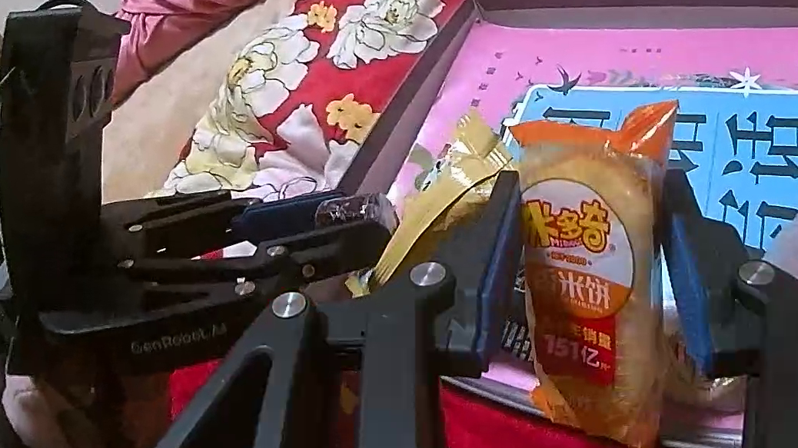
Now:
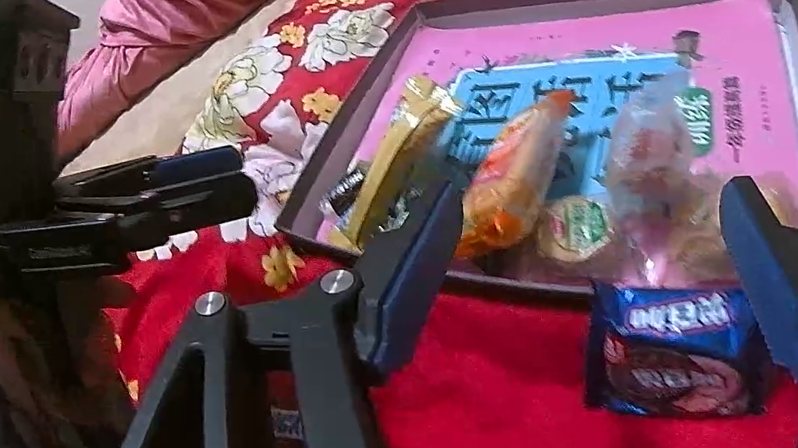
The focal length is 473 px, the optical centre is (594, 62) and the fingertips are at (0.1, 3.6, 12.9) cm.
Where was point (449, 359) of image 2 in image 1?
out of view
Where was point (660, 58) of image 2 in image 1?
[791, 95]
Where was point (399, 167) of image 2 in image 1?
[438, 230]
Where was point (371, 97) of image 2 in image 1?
[414, 112]
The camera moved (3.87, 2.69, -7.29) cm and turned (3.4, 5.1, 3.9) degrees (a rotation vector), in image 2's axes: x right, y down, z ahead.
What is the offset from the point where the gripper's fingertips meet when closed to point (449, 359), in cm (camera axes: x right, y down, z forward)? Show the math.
In image 1: out of view, so can't triangulate
Estimated depth ≈ 18.0 cm
Right of the camera ≈ -6.7 cm
Down from the camera ≈ 13.8 cm
From the fingertips = (right, down, depth) - fingertips = (-6.7, 13.8, 18.0) - (0.1, 3.6, 12.9) = (-6.8, 10.2, 5.1) cm
Between the fingers? no
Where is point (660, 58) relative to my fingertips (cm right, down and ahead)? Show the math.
In image 1: (791, 95)
Lens distortion: too large to triangulate
Estimated depth ≈ 30.6 cm
Right of the camera = (x - centre x) × depth / focal length = (660 - 594) × 30.6 / 473 = 4.3 cm
Down from the camera = (y - centre y) × depth / focal length = (58 - 62) × 30.6 / 473 = -0.3 cm
From the fingertips = (right, down, depth) - fingertips = (4.3, -0.3, 30.6) - (0.1, 3.6, 12.9) = (4.2, -3.9, 17.7) cm
Between the fingers? no
